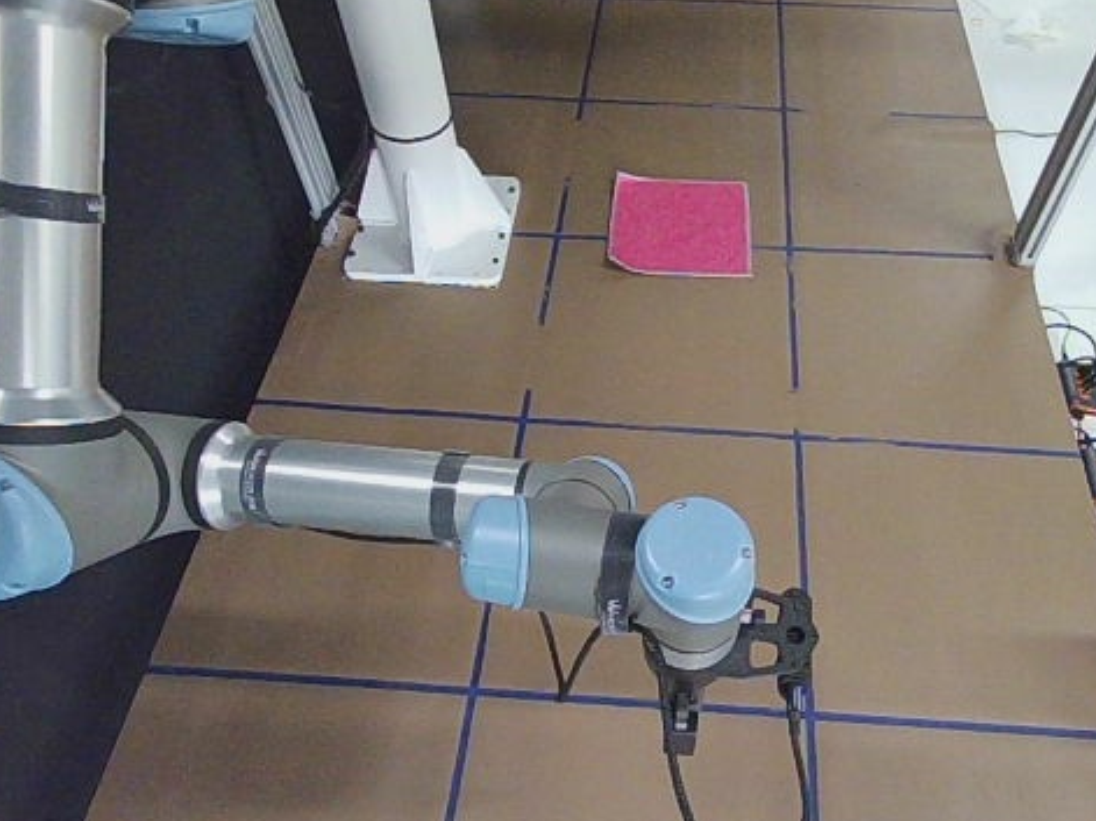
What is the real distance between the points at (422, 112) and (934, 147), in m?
0.958
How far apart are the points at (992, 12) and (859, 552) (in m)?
1.648
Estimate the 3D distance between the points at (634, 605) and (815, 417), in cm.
76.1
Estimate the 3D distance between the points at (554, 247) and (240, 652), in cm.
80.2
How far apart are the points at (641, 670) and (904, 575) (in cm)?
36.5
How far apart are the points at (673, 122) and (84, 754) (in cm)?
141.4
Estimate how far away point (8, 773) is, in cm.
95.1
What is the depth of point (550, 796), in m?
0.955
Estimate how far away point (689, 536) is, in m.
0.539
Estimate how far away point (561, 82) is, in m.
1.752
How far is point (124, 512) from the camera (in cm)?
64.5
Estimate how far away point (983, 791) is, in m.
0.958
